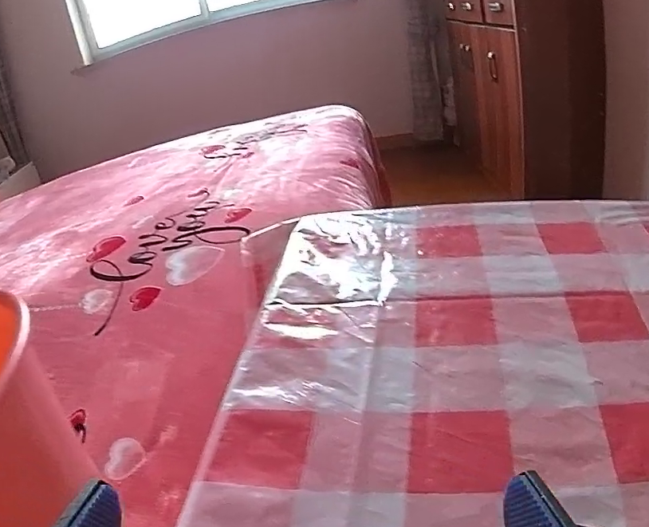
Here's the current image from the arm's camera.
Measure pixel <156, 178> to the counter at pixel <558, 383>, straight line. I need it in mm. 1147
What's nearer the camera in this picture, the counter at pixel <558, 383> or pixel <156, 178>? counter at pixel <558, 383>
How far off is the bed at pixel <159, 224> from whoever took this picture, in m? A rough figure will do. 0.87
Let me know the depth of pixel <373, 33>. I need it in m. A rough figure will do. 2.29
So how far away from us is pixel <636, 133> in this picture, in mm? 1195
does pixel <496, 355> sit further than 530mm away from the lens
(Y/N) N
